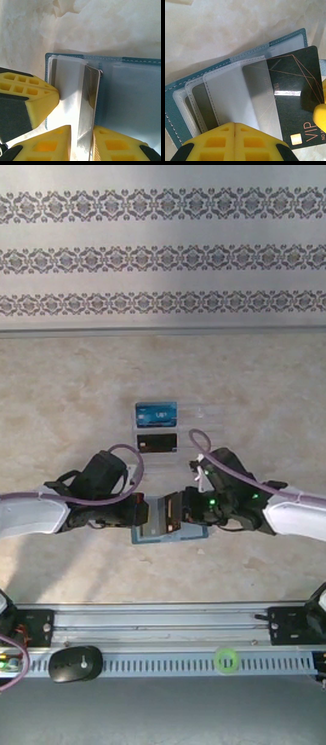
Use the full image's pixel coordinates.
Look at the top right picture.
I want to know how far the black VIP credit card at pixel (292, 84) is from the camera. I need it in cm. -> 9.9
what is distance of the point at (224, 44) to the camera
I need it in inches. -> 3.9
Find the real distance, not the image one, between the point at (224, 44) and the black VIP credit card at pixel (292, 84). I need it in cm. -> 5.9
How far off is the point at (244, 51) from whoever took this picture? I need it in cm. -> 11.1
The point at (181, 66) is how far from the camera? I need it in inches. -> 3.2
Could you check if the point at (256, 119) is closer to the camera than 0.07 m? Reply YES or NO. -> NO
